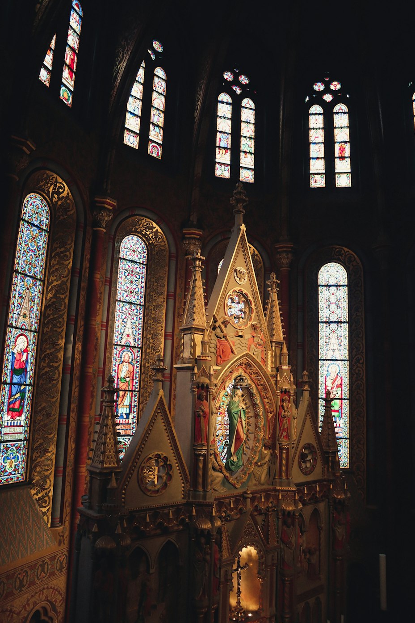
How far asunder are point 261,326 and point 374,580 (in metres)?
7.34

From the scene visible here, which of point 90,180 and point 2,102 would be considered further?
point 90,180

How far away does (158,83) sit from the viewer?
45.0 ft

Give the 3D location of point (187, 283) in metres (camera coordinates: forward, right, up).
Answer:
(13.31, -0.52, 0.73)

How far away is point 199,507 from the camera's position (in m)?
8.23

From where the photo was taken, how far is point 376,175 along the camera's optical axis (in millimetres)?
13781

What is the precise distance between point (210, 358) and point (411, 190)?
8734 mm

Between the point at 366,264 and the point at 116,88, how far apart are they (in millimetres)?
7887

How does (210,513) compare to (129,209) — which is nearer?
(210,513)

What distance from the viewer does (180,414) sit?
28.7 feet

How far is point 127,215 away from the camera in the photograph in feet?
41.1

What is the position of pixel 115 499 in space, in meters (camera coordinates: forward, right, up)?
(7.26, -1.29, -2.66)

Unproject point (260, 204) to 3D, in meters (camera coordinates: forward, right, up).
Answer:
(14.77, 1.52, 3.06)

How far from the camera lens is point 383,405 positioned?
514 inches

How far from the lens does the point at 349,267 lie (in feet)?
47.7

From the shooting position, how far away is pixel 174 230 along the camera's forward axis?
1331 centimetres

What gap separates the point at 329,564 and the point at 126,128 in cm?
1084

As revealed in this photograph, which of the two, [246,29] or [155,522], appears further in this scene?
[246,29]

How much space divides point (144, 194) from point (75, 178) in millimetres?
2167

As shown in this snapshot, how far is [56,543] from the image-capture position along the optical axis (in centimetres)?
1005

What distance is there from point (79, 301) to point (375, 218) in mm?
8196

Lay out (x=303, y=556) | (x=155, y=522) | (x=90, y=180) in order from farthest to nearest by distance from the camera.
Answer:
1. (x=90, y=180)
2. (x=303, y=556)
3. (x=155, y=522)

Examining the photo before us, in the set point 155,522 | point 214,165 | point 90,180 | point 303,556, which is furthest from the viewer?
point 214,165
